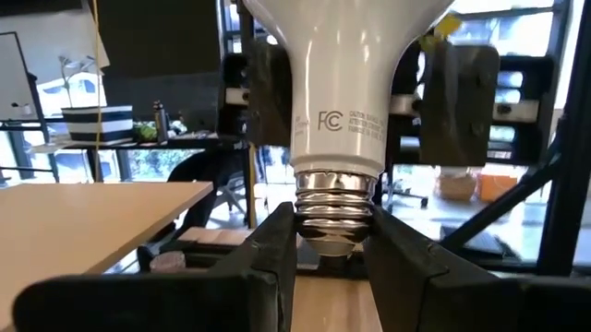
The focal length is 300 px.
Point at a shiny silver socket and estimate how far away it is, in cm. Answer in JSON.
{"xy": [335, 193], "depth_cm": 9.9}
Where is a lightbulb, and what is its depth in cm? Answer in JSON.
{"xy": [345, 38], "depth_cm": 9.6}
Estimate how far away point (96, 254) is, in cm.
54.4
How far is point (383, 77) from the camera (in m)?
0.100
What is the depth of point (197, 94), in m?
3.156
